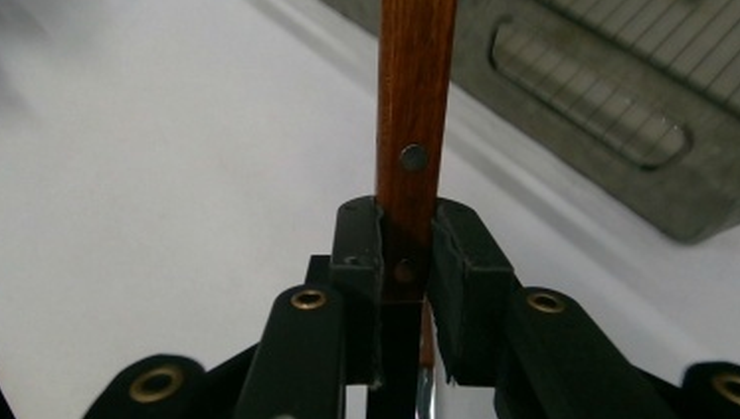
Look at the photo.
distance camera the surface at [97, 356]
20.3 cm

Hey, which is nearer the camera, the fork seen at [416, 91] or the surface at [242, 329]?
the fork seen at [416, 91]

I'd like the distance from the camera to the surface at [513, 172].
21.0 cm

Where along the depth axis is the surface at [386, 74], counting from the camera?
8.1 cm

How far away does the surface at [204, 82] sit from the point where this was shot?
25.7 cm

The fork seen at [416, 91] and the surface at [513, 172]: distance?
14.3 cm

